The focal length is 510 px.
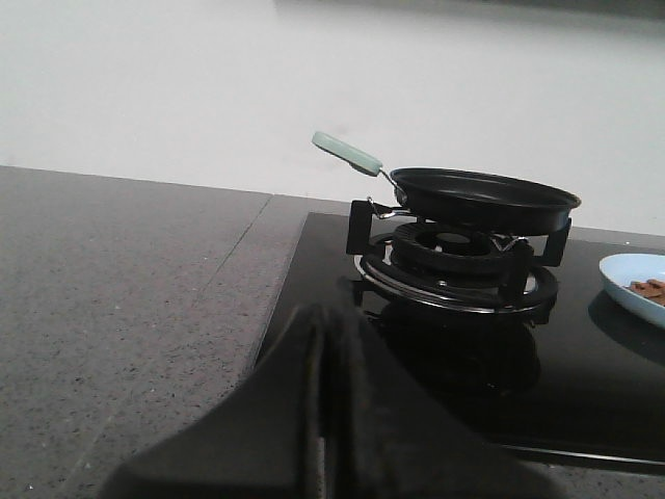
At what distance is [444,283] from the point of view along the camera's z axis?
41.9 cm

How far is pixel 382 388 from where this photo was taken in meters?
0.077

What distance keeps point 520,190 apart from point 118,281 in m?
0.375

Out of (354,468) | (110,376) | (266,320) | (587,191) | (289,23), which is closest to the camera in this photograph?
(354,468)

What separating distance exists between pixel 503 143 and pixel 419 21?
0.662 ft

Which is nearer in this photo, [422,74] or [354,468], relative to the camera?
[354,468]

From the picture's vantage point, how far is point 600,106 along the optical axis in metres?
0.693

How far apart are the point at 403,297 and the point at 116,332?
21.0cm

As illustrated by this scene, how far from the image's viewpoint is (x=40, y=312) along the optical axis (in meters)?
0.348

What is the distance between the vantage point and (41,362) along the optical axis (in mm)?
292

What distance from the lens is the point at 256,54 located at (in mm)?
688

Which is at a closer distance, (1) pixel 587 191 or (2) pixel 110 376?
(2) pixel 110 376

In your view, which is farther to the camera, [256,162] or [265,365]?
[256,162]

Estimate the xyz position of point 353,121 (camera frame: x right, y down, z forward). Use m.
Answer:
(0.029, -0.147, 0.711)

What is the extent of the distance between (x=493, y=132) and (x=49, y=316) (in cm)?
58.1

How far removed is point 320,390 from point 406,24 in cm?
65.7

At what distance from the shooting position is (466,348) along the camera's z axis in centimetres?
34.5

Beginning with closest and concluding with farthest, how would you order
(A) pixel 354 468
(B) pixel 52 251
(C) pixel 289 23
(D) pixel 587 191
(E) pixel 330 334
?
(A) pixel 354 468, (E) pixel 330 334, (B) pixel 52 251, (C) pixel 289 23, (D) pixel 587 191

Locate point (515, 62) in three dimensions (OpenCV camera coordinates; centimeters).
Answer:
(24.2, -21.7, 68.0)

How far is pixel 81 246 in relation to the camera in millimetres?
475

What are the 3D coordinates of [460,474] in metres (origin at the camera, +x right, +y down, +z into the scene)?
(0.014, 0.026, 0.055)

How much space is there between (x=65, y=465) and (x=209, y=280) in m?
0.213

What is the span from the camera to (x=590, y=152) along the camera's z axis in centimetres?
71.2
